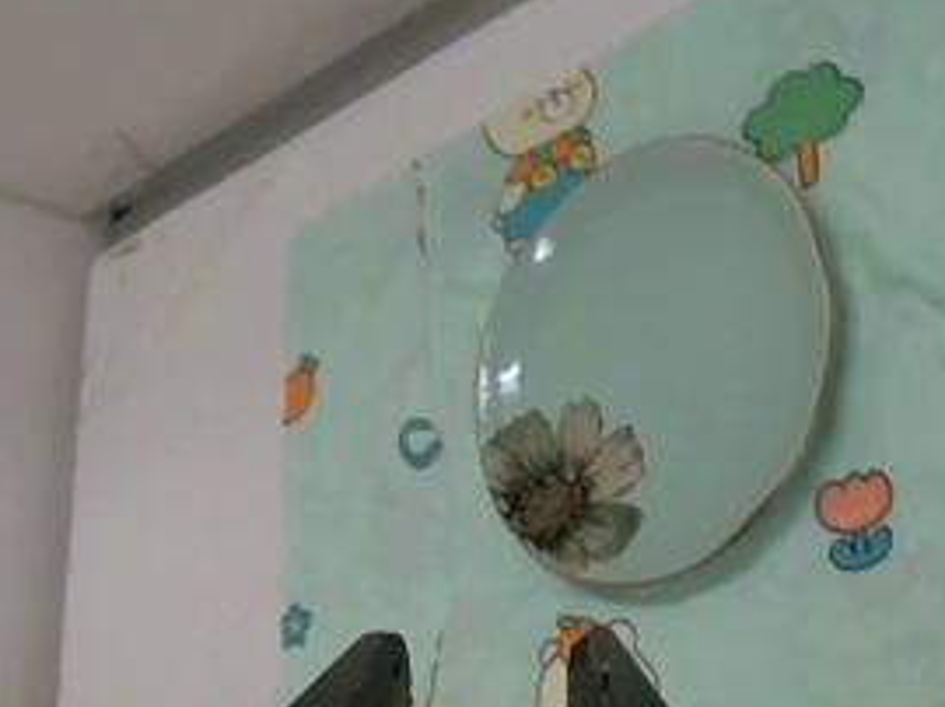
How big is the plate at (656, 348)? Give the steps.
Physical size ≈ 20.1 cm
Edges: (600, 582), (711, 137)
Apparent size = √((711 - 600)² + (582 - 137)²) = 459 px
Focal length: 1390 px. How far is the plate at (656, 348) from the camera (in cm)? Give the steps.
Depth = focal length · physical size / apparent size = 1390 · 20.1 / 459 = 60.9 cm
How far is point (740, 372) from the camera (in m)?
0.58
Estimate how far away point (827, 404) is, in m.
0.55
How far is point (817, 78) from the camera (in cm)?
58.1
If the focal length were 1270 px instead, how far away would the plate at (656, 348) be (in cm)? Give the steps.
Depth = focal length · physical size / apparent size = 1270 · 20.1 / 459 = 55.6 cm
